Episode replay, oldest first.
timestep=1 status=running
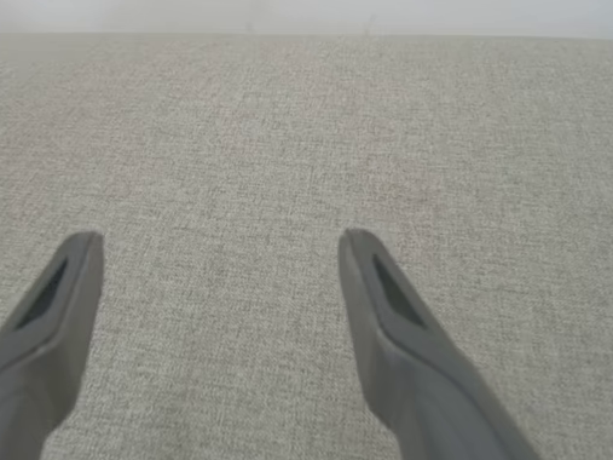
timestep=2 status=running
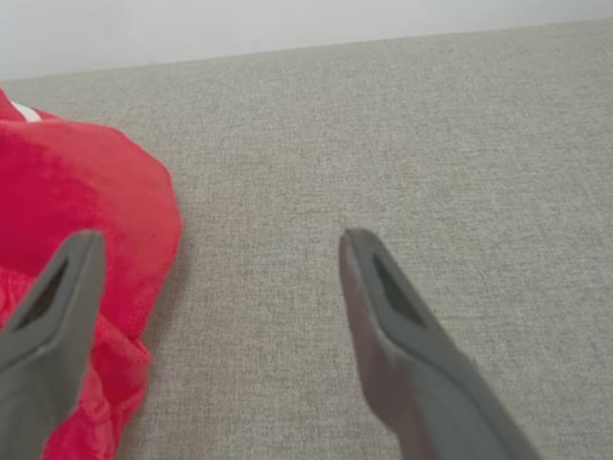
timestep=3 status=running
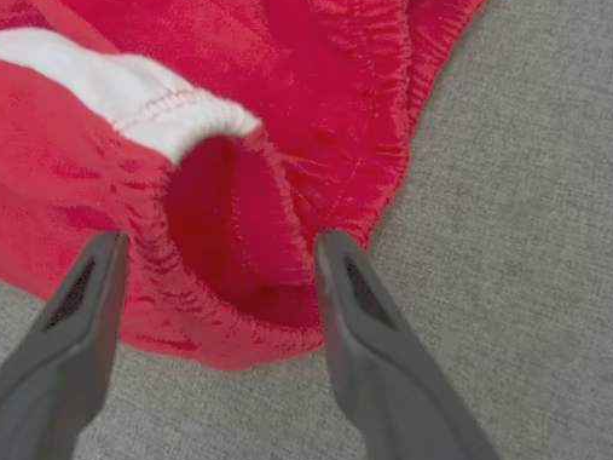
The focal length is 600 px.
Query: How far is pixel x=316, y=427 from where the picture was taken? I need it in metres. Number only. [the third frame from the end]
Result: 0.157
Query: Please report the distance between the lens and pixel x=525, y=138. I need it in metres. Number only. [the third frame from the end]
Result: 0.245
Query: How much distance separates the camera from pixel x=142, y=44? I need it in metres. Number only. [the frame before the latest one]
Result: 0.534
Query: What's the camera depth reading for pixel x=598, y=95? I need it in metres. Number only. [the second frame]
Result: 0.301
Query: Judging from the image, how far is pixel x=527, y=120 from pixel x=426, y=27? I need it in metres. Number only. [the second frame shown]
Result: 0.275
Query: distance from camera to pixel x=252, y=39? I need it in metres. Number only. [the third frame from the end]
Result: 0.335
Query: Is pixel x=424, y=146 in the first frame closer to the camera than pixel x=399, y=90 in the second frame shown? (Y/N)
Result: Y
